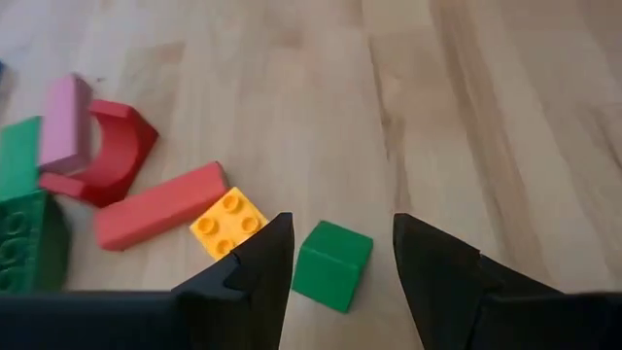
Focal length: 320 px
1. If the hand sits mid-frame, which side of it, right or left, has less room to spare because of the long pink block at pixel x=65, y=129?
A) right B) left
B
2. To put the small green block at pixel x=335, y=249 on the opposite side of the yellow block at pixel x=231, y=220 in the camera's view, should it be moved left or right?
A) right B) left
B
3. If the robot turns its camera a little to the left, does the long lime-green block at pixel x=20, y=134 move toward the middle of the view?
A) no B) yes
B
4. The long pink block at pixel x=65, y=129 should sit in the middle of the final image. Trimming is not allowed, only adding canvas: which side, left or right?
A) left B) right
A
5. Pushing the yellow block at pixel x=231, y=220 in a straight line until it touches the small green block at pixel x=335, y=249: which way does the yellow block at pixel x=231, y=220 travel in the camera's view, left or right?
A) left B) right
B
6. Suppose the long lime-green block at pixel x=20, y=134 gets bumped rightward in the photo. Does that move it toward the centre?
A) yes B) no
A
